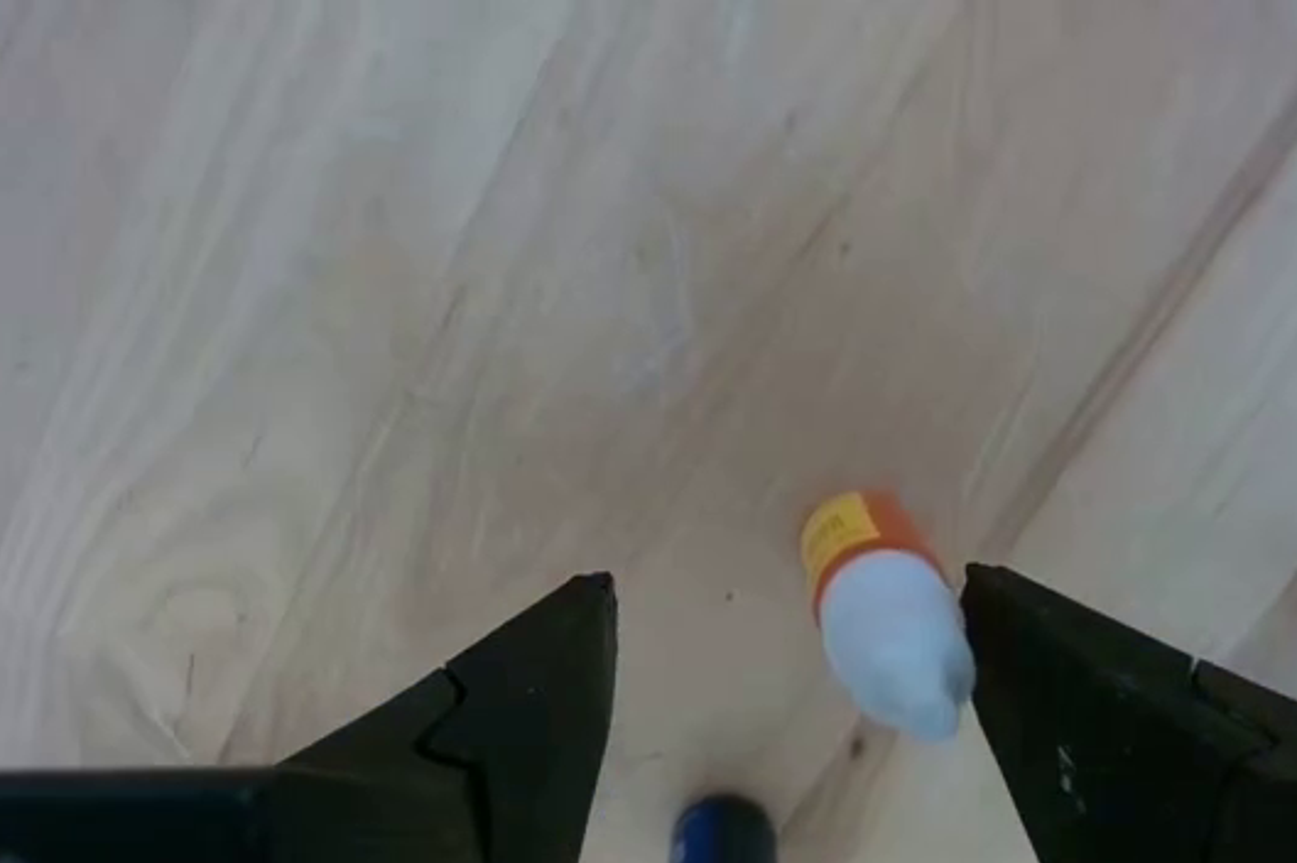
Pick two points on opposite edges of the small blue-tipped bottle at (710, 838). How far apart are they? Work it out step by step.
True size ≈ 1.7 cm
Opposite edges: (673, 838), (773, 838)
Apparent size = 773 - 673 = 100 px
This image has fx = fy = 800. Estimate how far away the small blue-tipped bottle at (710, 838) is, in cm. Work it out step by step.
Distance = focal length * true size / apparent size = 800 * 1.7 / 100 = 13.6 cm
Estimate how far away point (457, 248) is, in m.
0.12
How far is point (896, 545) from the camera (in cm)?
10.3
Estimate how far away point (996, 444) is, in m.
0.12
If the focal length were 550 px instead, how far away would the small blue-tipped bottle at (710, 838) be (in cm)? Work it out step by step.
Distance = focal length * true size / apparent size = 550 * 1.7 / 100 = 9.3 cm
